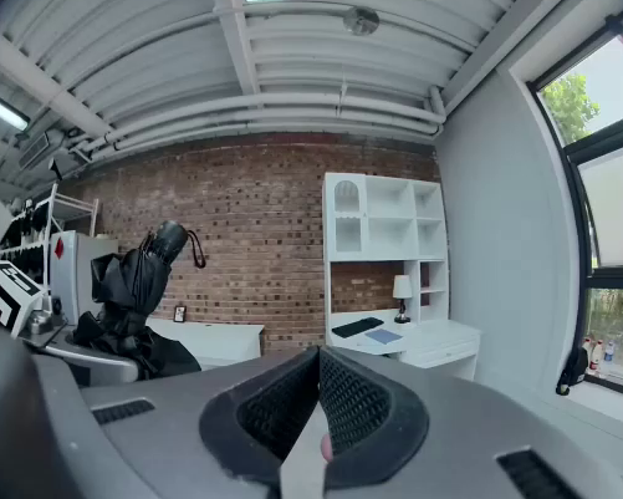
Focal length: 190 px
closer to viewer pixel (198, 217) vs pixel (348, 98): Pixel (348, 98)
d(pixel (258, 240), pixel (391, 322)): 1.29 m
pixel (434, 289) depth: 1.34 m
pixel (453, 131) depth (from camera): 1.42 m
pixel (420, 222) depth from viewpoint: 1.43 m
